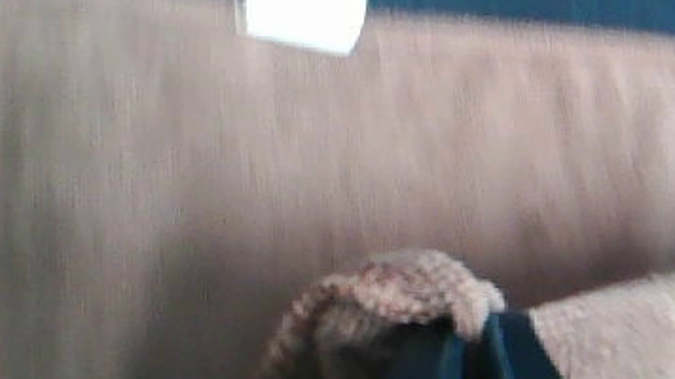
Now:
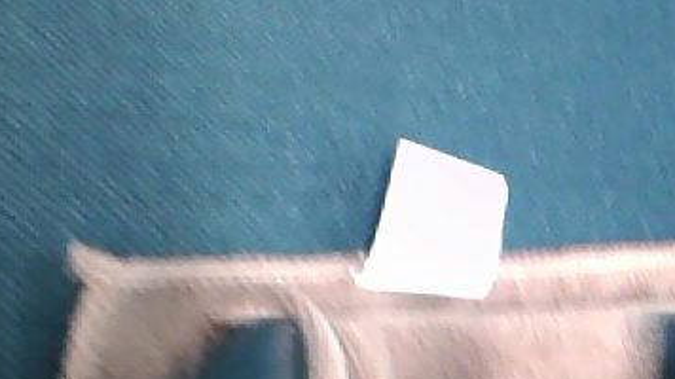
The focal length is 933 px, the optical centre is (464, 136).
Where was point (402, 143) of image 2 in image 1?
out of view
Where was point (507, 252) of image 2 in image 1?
[371, 10]
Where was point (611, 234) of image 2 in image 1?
[463, 6]
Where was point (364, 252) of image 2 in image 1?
out of view
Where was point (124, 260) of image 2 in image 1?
out of view
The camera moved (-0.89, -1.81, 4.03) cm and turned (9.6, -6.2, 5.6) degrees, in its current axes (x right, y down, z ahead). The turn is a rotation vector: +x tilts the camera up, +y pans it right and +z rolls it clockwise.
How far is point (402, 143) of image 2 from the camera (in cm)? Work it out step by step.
In image 1: out of view, so can't triangulate
Estimated depth ~ 21.8 cm
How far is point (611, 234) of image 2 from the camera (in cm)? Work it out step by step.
In image 1: (463, 6)
Lens distortion: small
Without the rotation = (463, 6) rotated by (-9.6, 6.2, -5.6) degrees = (559, 159)
Shift in y = 159 - 234 = -75 px
Pixels from centre = 159 - 136 = 23 px
Depth = (focal length * move down - pixels from centre * move ahead) / shift = (933 * (-1.81) - 23 * 4.03) / (-75) = (-1688.73 - 92.69) / (-75) = -1781.42 / (-75) = 23.8 cm
